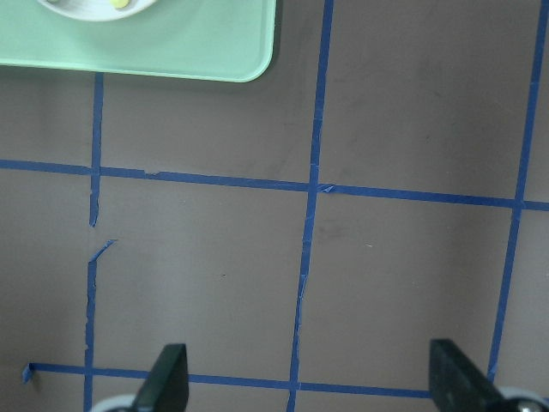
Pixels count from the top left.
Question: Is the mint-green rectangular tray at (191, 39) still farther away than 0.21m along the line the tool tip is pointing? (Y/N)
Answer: Y.

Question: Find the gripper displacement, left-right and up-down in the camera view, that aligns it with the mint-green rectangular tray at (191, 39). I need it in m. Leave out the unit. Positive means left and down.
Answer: [0.10, -0.21]

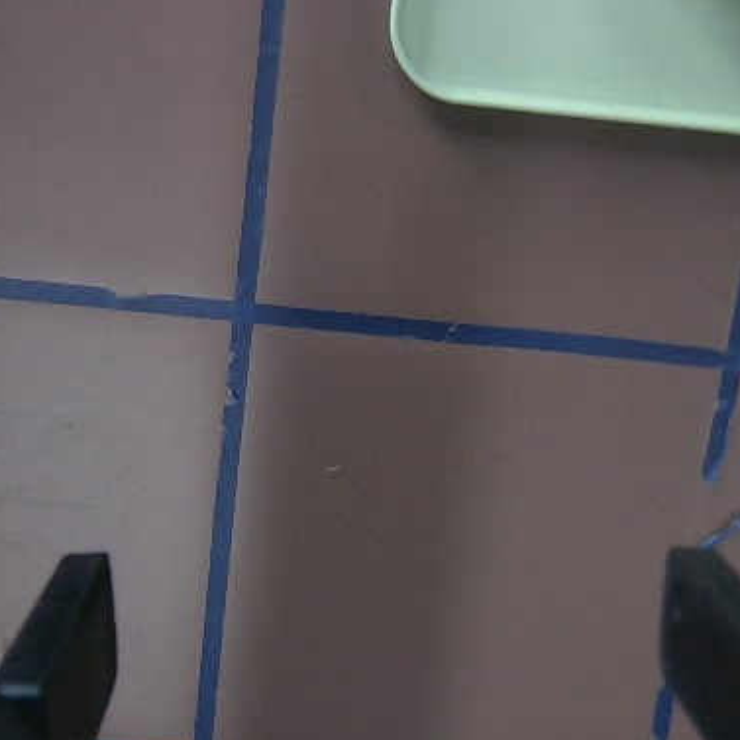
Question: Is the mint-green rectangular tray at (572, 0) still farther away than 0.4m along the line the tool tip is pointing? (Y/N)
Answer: N.

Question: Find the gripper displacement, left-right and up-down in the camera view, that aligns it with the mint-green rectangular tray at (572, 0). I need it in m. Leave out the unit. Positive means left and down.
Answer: [-0.10, -0.14]

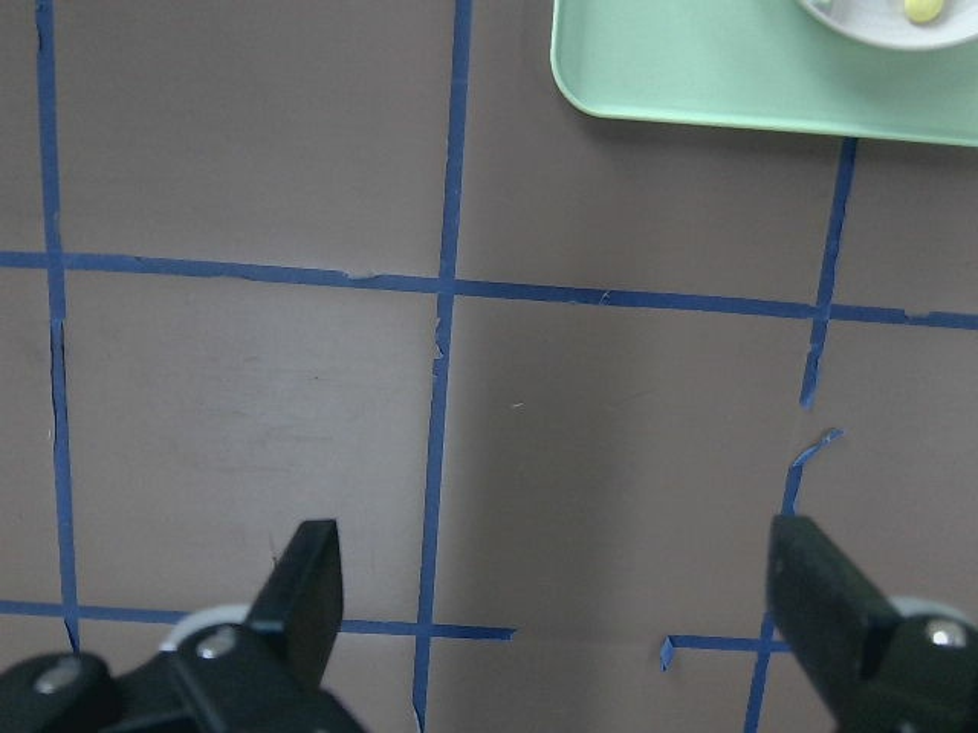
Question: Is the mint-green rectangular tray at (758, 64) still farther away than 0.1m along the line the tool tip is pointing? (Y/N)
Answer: Y.

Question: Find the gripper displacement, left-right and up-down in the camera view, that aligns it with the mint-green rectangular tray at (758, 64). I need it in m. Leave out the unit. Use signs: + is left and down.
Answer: [-0.13, -0.16]

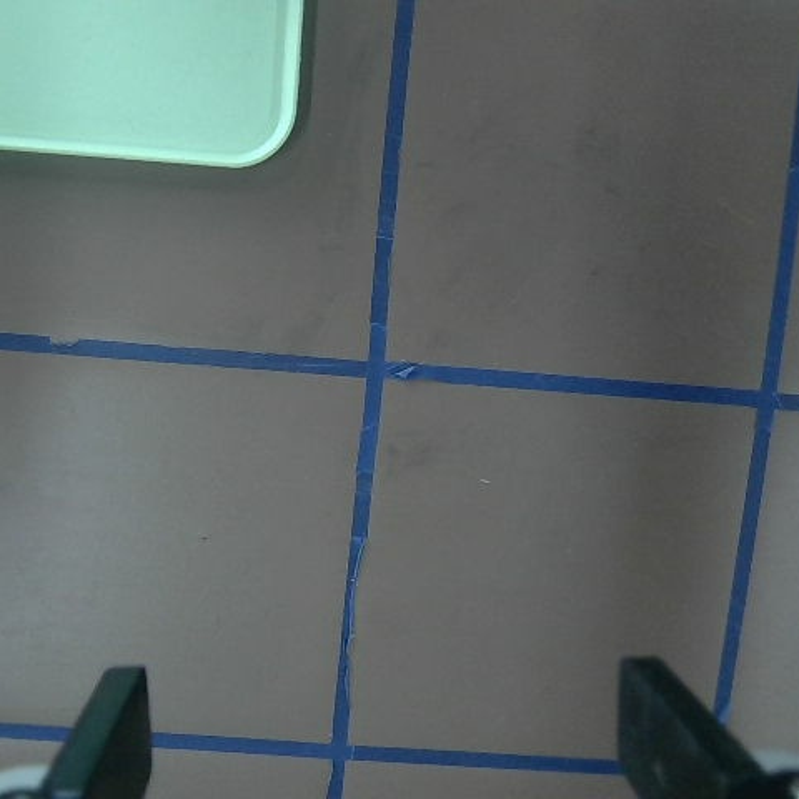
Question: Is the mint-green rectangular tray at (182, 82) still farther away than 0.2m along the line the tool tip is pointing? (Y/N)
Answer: Y.

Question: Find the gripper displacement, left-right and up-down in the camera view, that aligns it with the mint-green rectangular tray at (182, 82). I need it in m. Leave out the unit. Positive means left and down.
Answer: [0.09, -0.21]

